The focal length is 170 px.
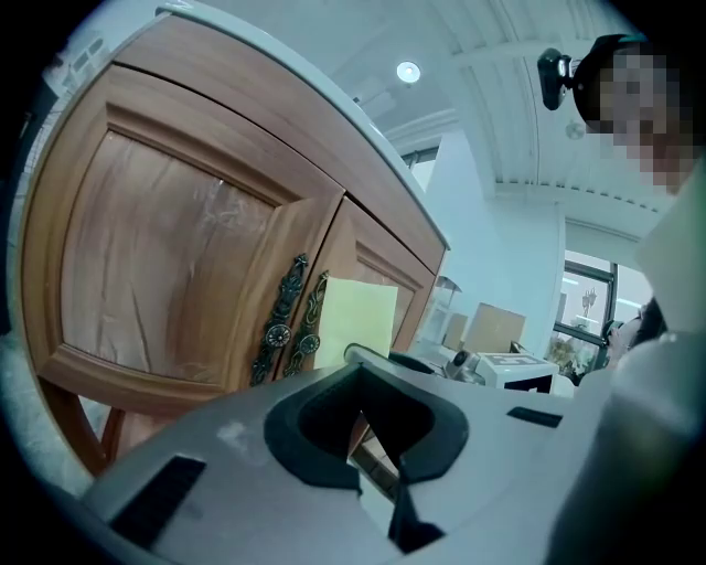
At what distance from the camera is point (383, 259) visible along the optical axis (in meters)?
0.22

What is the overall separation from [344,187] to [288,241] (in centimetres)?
8.1

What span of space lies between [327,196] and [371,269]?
0.353 feet

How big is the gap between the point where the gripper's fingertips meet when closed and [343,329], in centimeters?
5.5

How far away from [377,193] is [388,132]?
548.6cm

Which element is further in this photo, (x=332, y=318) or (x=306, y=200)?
(x=332, y=318)

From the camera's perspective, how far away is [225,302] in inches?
4.62

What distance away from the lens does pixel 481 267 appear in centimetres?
198.5

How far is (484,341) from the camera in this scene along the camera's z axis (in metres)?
1.70

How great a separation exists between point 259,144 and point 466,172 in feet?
12.15

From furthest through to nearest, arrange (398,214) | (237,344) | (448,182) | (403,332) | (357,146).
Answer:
(448,182) > (403,332) > (398,214) > (357,146) > (237,344)

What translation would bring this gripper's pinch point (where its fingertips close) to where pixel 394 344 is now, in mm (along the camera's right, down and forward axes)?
(68, 71, 203)

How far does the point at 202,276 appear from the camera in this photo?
10.4 cm

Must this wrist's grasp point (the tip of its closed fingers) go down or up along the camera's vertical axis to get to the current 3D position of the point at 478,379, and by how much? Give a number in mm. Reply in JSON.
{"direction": "down", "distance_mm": 36}

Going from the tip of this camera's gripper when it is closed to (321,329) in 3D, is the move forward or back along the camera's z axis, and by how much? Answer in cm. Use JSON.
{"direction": "forward", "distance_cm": 5.8}

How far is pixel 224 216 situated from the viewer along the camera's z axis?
0.11 metres

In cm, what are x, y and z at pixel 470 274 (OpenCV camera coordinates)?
(159.6, -10.4, 206.4)

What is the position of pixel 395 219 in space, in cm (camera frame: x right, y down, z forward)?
(5.4, -8.7, 21.9)

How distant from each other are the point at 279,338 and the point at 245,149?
0.511ft

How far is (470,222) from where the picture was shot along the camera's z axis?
7.328ft

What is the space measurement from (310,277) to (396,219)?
14.5 centimetres

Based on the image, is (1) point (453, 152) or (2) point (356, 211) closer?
(2) point (356, 211)

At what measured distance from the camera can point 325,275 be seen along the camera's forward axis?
0.17 m

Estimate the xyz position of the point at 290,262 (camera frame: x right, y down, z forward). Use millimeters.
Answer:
(-58, -18, 143)

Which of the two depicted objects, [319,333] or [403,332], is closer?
[319,333]

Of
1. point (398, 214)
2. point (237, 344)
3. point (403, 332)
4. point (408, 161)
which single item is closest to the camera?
point (237, 344)

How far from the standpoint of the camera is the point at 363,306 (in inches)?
6.31
